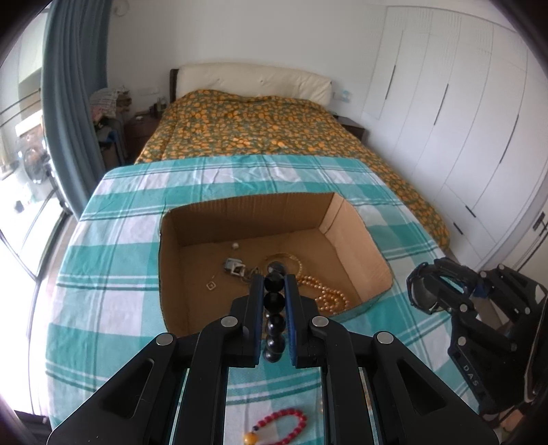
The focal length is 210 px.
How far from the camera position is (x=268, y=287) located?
118 millimetres

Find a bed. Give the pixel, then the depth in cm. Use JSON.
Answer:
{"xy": [260, 120], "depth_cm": 168.0}

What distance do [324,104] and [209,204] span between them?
236.8 cm

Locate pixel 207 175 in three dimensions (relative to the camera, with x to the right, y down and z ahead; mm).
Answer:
(-166, -130, 512)

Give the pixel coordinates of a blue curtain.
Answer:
[69,85]

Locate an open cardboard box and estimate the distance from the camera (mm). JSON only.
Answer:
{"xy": [356, 239], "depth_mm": 336}

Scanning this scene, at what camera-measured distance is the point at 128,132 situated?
5.494ft

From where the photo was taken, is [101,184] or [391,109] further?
[391,109]

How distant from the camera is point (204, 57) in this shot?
1.55m

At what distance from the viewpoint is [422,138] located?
1.62m

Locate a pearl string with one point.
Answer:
(329,294)

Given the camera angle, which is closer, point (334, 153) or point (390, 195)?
point (390, 195)

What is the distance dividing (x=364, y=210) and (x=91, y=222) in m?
0.66

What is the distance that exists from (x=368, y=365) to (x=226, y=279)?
0.27m

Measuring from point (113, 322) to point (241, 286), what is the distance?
0.22 metres

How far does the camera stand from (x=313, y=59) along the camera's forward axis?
70.83 inches

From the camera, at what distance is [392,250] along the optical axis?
0.41 m

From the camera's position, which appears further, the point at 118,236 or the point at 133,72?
the point at 133,72

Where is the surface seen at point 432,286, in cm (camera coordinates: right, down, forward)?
(13.4, 5.0, 13.5)

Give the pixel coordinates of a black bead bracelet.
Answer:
(274,301)

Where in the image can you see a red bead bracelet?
(288, 424)

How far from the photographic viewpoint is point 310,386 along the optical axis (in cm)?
21.7

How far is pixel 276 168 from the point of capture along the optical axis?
1.902 feet
